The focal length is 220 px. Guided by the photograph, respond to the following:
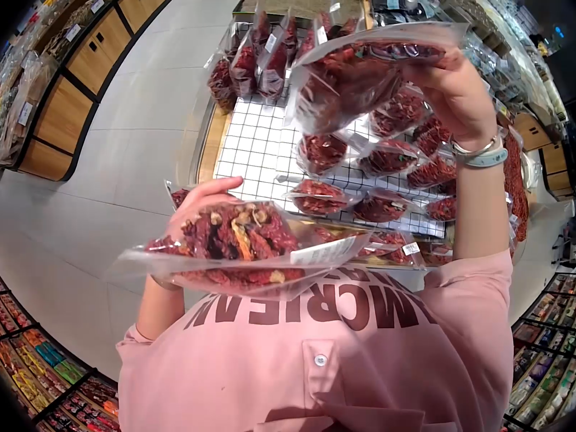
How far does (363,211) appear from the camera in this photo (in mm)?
512

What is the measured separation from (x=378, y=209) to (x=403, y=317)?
289mm

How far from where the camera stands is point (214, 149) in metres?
0.675

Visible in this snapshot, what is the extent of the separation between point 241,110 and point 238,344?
24.09 inches

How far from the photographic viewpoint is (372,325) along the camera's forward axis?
0.192m

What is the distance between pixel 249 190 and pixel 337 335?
0.471m

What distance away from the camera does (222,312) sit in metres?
0.207

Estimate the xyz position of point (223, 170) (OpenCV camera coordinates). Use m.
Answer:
(-0.177, -0.124, 0.583)

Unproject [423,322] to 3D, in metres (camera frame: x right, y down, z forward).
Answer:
(0.140, 0.113, 0.181)

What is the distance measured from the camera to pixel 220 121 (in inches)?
26.69

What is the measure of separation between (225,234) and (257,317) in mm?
112

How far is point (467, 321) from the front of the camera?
0.170 metres

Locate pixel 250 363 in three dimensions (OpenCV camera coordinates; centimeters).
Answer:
(-3.3, 12.5, 15.7)

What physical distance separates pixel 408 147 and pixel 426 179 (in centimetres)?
15.5

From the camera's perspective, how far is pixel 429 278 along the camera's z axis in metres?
0.285

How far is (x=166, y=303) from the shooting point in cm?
24.8

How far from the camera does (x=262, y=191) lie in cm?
59.3

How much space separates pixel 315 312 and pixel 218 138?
25.37 inches
